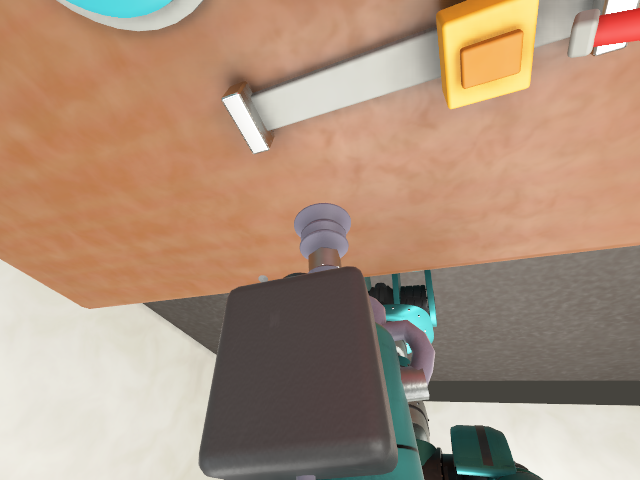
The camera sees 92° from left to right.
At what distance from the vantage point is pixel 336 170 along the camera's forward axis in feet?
1.14

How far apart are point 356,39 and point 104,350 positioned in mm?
2917

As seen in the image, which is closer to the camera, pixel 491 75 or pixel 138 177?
pixel 491 75

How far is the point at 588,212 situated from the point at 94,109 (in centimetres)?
55.1

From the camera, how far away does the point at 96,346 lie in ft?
7.69

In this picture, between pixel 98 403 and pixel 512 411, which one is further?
pixel 512 411

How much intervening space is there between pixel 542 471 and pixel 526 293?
246.0cm

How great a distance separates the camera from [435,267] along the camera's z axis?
457mm

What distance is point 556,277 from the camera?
1.85 metres

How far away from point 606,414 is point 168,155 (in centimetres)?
468.8

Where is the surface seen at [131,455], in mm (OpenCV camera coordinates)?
(-1499, 1714, 2463)

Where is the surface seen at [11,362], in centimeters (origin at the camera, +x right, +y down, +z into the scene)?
(-187.2, 74.3, 187.9)

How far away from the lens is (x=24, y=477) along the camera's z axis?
6.081 ft

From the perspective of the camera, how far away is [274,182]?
370mm

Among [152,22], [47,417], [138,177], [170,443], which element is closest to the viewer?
[152,22]

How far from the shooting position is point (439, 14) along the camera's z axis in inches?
8.45

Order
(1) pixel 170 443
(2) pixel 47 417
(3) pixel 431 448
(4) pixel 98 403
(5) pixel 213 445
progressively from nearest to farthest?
1. (5) pixel 213 445
2. (3) pixel 431 448
3. (2) pixel 47 417
4. (4) pixel 98 403
5. (1) pixel 170 443

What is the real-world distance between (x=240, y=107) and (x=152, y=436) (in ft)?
10.76

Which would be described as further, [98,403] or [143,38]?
[98,403]

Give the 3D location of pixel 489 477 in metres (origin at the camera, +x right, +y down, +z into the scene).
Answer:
(0.224, 0.313, 0.408)

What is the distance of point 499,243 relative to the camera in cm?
40.2

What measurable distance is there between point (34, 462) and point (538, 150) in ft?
9.61

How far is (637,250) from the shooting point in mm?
1617
